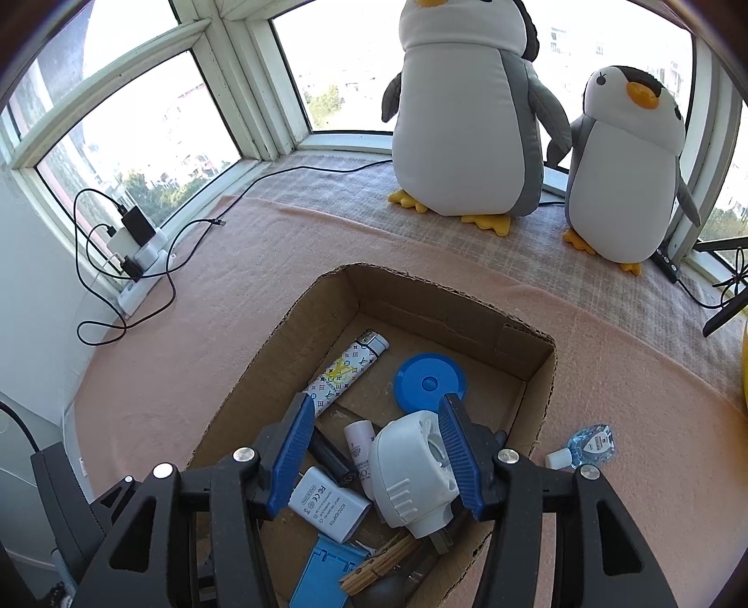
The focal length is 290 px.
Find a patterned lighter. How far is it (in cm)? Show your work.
Position in the image: (346, 372)
Opposite edges: (334, 360), (354, 381)
Size in pixels = √((354 - 334)² + (381 - 360)²) = 29 px
Real size ≈ 2.2 cm
Distance = focal length × real size / size in pixels = 290 × 2.2 / 29 = 22.0 cm
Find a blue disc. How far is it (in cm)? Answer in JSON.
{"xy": [429, 383], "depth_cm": 19.0}
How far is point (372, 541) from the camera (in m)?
0.154
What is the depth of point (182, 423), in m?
0.233
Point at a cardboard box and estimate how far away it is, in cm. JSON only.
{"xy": [449, 299], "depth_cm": 17.9}
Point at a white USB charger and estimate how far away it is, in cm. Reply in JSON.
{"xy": [327, 508], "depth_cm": 15.2}
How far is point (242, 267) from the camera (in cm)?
33.3
